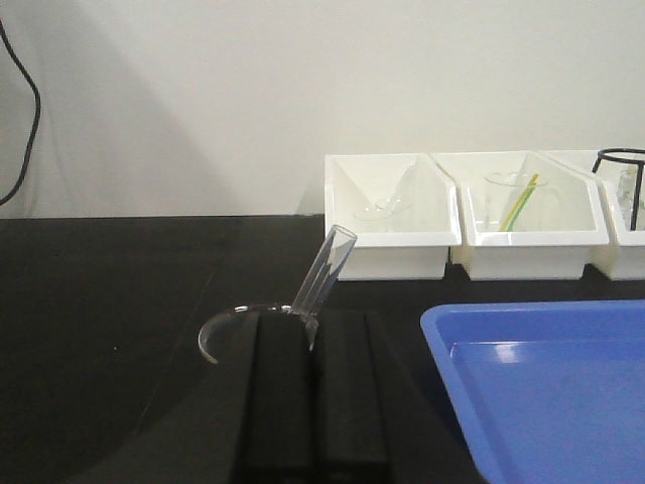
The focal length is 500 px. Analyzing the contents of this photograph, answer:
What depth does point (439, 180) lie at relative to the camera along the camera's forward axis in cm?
61.0

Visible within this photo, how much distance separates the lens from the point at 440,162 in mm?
741

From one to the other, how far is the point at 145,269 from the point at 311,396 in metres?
0.60

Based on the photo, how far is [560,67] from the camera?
75.9 cm

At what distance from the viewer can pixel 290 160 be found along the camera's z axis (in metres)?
0.82

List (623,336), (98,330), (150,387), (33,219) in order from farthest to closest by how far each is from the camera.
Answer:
1. (33,219)
2. (98,330)
3. (623,336)
4. (150,387)

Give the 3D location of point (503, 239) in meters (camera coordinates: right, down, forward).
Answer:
(0.211, 0.019, 0.550)

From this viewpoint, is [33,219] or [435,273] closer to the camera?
[435,273]

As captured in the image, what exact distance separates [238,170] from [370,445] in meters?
0.78

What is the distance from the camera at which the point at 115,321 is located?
526 millimetres

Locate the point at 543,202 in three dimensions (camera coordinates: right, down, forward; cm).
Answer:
(29.2, -2.5, 62.9)

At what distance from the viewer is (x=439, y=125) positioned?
793mm

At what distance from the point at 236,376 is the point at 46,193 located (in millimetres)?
884

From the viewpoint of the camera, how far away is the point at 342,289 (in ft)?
1.89

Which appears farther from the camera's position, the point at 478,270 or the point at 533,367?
the point at 478,270

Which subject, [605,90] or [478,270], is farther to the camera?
[605,90]

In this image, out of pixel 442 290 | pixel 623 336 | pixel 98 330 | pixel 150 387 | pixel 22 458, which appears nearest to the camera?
pixel 22 458

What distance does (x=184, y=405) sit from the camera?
8.0 cm

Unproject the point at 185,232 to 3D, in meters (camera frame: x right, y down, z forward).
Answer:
(-0.197, 0.017, 0.780)

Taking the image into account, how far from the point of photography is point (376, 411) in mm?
80

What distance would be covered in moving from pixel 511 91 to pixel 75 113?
2.275 ft

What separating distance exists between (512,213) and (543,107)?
0.821 feet

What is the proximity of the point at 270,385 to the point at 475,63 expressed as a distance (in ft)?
2.53
